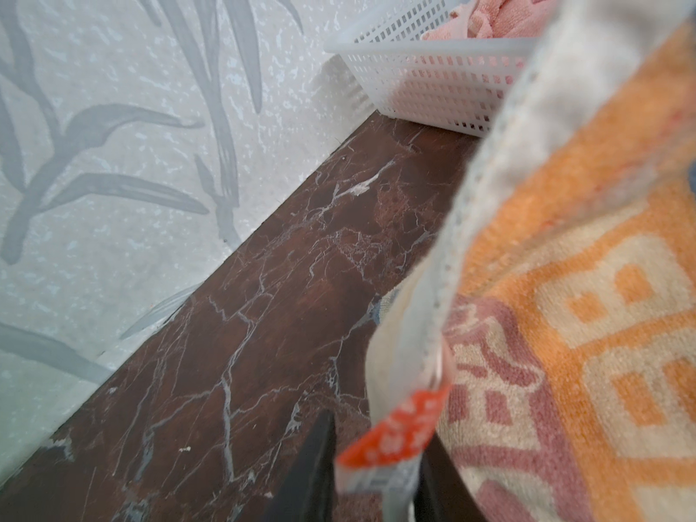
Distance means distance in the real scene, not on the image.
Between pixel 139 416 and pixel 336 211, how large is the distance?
0.263 meters

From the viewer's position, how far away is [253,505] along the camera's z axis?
19.4 centimetres

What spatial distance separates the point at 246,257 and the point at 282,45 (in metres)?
0.256

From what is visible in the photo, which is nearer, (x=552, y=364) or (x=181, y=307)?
(x=552, y=364)

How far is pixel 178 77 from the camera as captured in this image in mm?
329

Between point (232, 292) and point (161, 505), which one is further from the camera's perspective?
point (232, 292)

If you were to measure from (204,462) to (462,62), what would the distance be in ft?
1.148

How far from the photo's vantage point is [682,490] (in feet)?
0.259

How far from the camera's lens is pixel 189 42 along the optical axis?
0.326m

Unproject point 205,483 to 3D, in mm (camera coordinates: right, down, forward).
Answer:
(-100, 148, 219)

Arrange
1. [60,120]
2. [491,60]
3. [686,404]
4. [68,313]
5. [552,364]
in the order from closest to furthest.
1. [686,404]
2. [552,364]
3. [491,60]
4. [60,120]
5. [68,313]

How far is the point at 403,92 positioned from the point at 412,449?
34.5 cm

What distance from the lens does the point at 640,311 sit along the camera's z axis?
0.369ft

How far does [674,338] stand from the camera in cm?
10.2

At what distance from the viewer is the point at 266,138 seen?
404mm

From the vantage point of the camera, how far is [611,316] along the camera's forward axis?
118 millimetres

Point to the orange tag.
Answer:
(391, 433)

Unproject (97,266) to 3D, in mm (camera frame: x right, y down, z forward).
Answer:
(-265, 5, 338)
